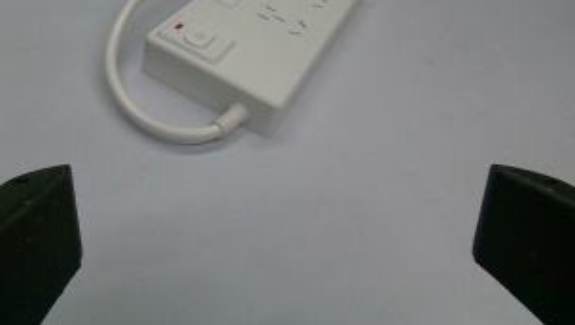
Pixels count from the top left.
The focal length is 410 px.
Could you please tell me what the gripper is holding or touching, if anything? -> The gripper isn't holding or touching anything.
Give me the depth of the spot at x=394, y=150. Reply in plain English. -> The spot at x=394, y=150 sits about 26.2 centimetres away.
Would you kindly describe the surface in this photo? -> It is a plain, smooth, light grey surface.
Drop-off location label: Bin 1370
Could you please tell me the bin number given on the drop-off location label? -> The drop-off location label gives bin number 1370.
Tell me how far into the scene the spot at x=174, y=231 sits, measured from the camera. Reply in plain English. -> About 18.0 centimetres.
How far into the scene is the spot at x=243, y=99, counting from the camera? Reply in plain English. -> Maybe 22.2 centimetres.
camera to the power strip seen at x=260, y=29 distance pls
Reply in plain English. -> Somewhere near 25.8 centimetres.
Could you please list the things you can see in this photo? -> White power strip with cord, two black gripper fingers
